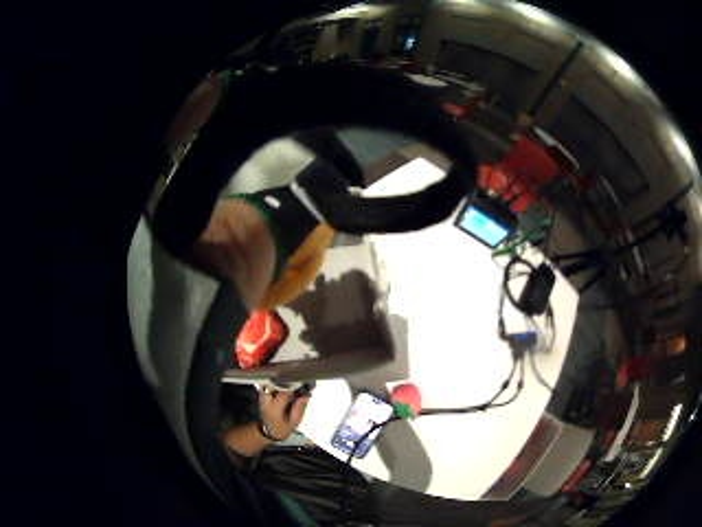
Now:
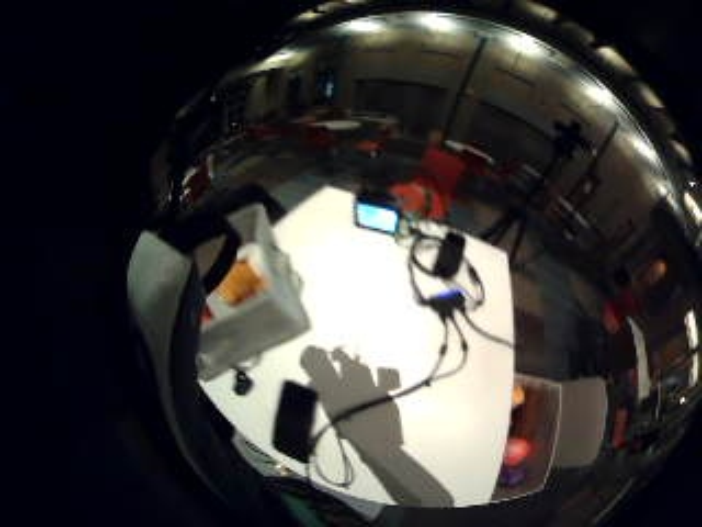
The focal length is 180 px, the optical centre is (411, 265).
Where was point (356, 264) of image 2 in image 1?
[450, 277]
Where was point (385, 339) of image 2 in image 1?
[461, 364]
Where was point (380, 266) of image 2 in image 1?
[474, 287]
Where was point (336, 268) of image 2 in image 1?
[428, 277]
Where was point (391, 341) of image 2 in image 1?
[466, 367]
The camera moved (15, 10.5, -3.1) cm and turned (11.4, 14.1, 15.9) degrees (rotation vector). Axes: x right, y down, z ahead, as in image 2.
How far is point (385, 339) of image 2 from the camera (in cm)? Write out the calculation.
In image 1: (461, 364)
Lens distortion: too large to triangulate
Estimated depth ≈ 36.2 cm
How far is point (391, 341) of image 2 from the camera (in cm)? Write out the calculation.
In image 1: (466, 367)
Lens distortion: too large to triangulate
Estimated depth ≈ 36.1 cm
